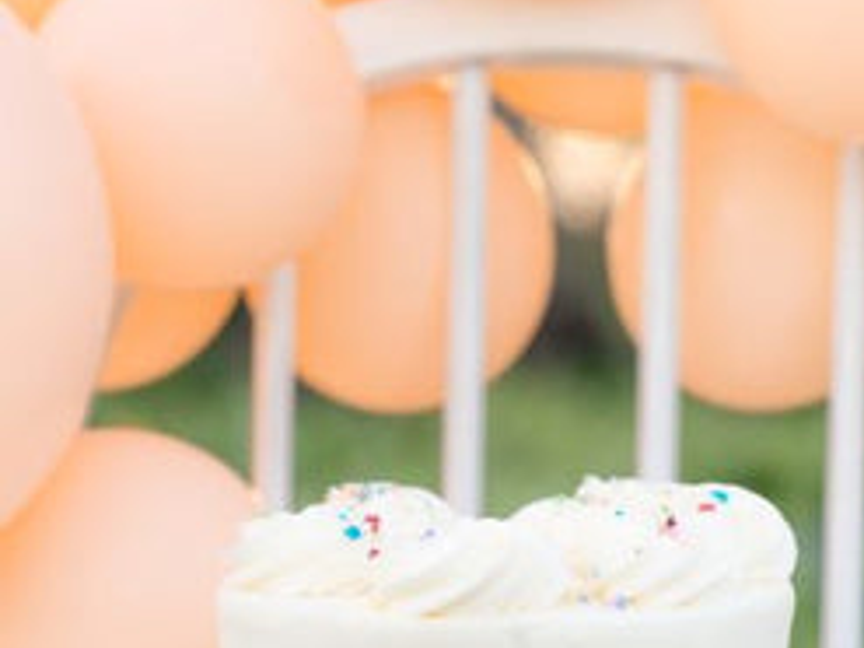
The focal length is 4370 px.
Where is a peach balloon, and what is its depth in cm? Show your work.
Location: (767, 257)
Opposite edges: (725, 92), (802, 404)
Size in the image = sqrt((802 - 725)**2 + (404 - 92)**2) = 321 px
Physical size ~ 11.2 cm
Depth = focal length * physical size / size in the image = 4370 * 11.2 / 321 = 152.5 cm
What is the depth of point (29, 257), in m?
1.32
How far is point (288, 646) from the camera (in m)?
1.22
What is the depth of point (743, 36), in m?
1.43
